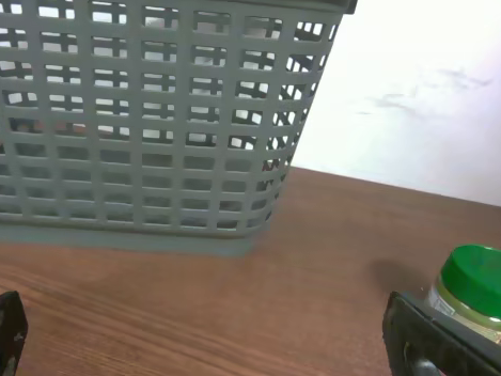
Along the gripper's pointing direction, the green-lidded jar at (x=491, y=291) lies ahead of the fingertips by 13.1cm.
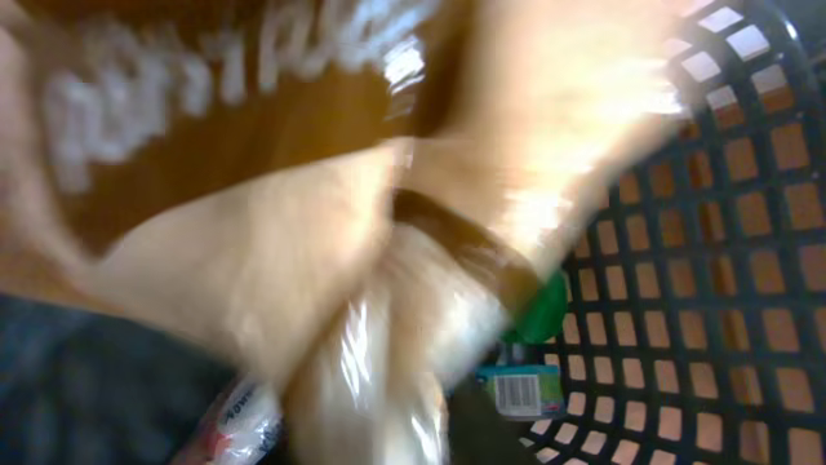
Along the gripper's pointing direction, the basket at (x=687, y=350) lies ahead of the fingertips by 14.5cm.
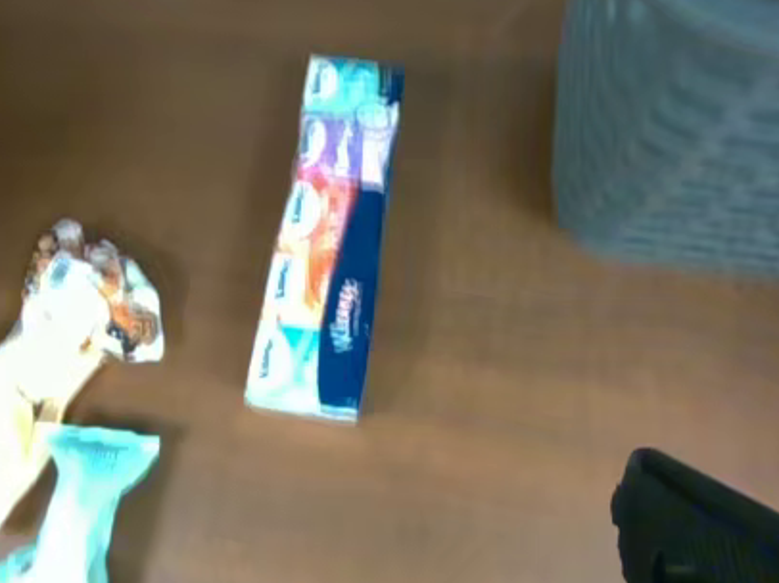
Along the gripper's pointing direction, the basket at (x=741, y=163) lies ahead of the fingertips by 21.2cm.
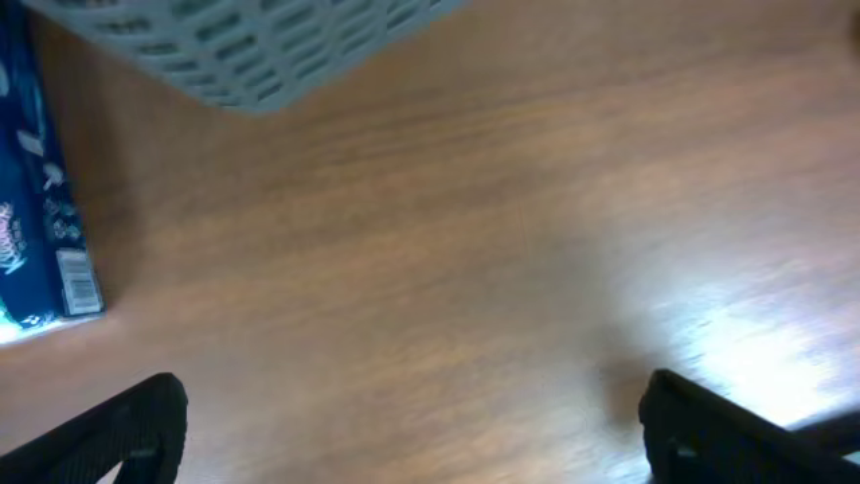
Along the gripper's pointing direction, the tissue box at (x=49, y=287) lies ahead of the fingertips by 17.2cm.
